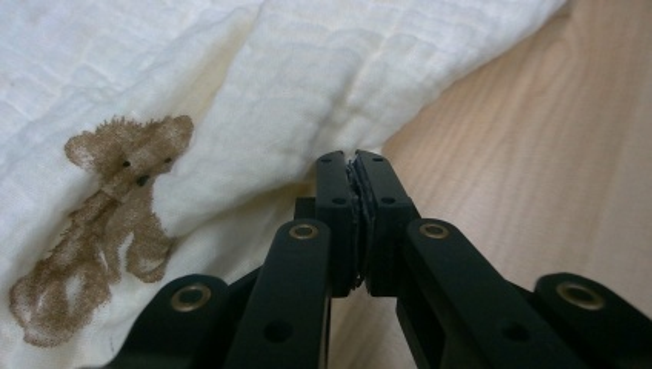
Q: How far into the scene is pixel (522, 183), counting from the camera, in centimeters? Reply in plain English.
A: The distance between the lens and pixel (522, 183) is 11.8 cm.
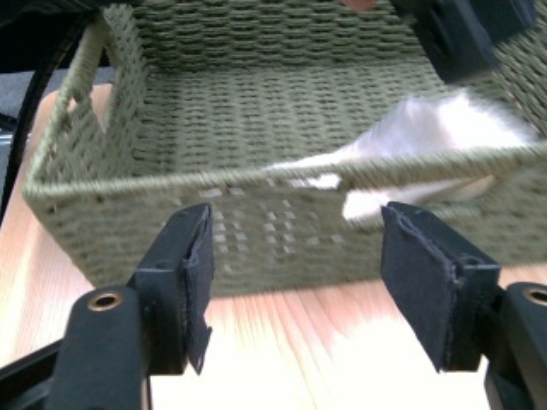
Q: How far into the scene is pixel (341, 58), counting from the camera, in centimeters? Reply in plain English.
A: The distance between the lens and pixel (341, 58) is 40.4 cm.
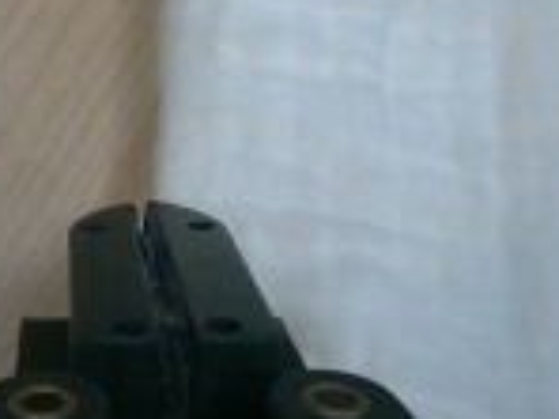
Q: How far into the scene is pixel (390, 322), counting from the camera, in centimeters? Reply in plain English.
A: The distance between the lens and pixel (390, 322) is 10.8 cm.
